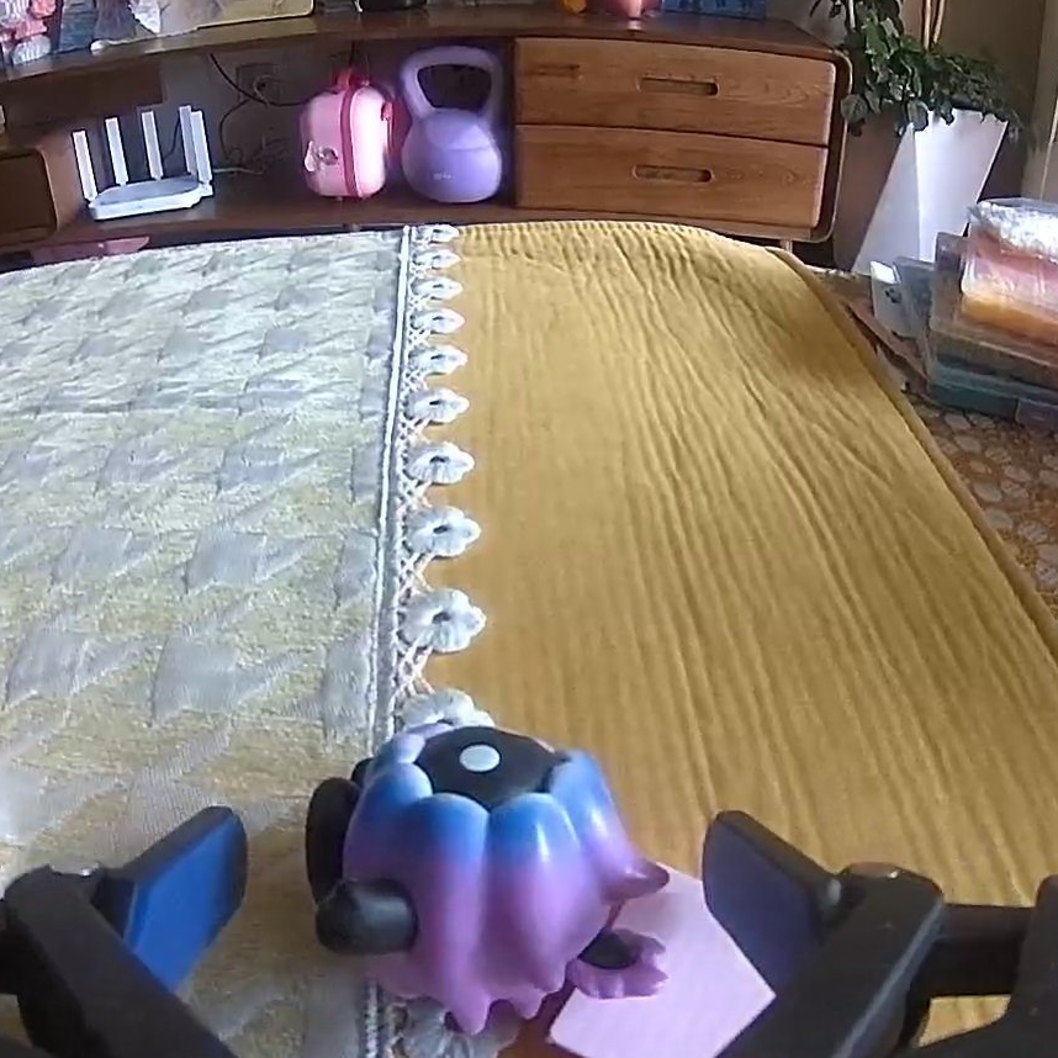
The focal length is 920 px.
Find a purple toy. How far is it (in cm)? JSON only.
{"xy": [474, 856], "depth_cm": 12.6}
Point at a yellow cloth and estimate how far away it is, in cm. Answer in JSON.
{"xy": [734, 577], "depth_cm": 24.0}
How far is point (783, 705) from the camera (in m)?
0.21
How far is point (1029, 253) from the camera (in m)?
0.32
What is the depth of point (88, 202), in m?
1.50
